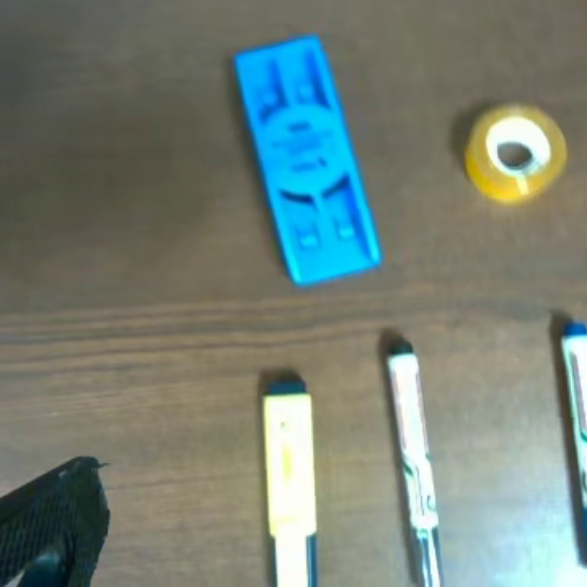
closer to gripper tips (the blue pen at pixel [582, 434], the white pen at pixel [408, 441]): the white pen
end effector tip to the yellow marker at pixel [287, 472] distance: 209 mm
